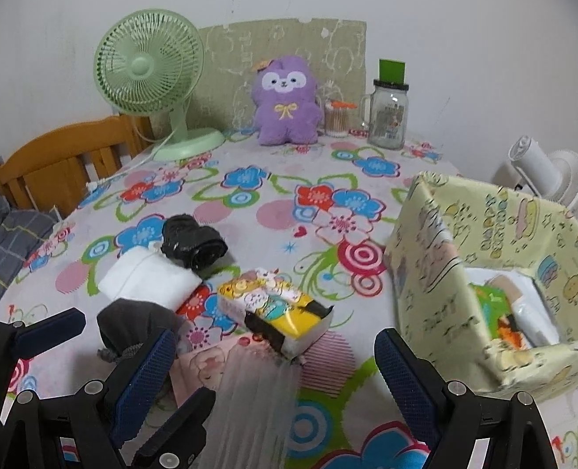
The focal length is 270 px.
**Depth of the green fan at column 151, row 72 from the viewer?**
roughly 36.5cm

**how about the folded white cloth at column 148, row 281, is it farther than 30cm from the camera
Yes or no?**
no

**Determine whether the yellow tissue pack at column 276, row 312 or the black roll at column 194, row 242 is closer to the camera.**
the yellow tissue pack

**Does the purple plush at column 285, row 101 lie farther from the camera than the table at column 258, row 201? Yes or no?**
yes

